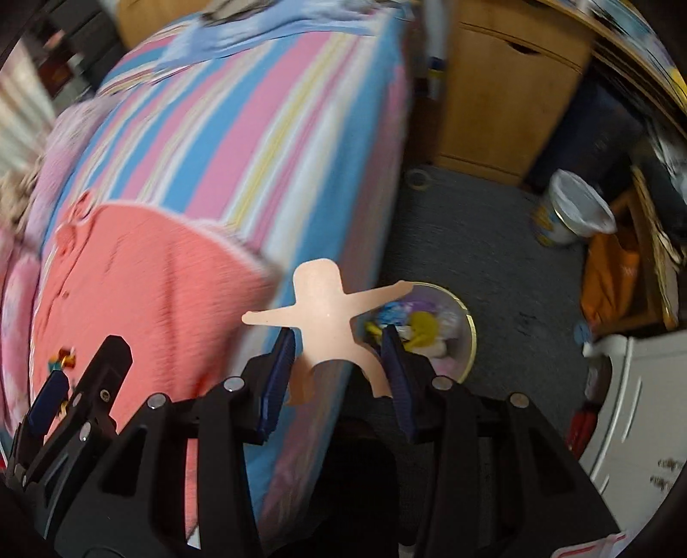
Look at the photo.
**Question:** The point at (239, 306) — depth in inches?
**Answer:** About 8.7 inches

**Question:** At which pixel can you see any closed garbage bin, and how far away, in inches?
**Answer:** I don't see any closed garbage bin in this image.

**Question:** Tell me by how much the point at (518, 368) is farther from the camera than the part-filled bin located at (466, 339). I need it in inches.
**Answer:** About 5.8 inches

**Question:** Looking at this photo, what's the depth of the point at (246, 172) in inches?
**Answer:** About 11.3 inches

